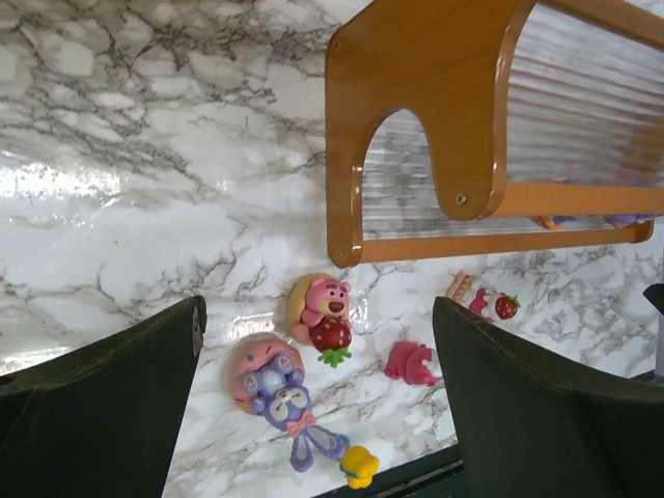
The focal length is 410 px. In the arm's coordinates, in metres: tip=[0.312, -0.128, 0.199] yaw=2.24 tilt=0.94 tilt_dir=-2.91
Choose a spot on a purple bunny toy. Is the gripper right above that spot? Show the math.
Purple bunny toy: at (282, 399)
Where the gripper would land: (206, 268)
Error right in the picture ≈ 0.045 m
Error up in the picture ≈ -0.099 m
Picture right, in the arm's axes = (cos(yaw), sin(yaw)) = (cos(2.24), sin(2.24)) = (-0.620, 0.784)
Picture up, in the arm's axes = (-sin(yaw), cos(yaw)) = (-0.784, -0.620)
Move = error right * picture right + error up * picture up = 0.045 * (-0.620, 0.784) + (-0.099) * (-0.784, -0.620) = (0.050, 0.097) m
Goal = tip + move = (0.312, -0.128) + (0.050, 0.097) = (0.362, -0.031) m
Distance to move = sqrt(0.050^2 + 0.097^2) = 0.109 m
Lined up (within 0.02 m)? 0.109 >= 0.02, so no
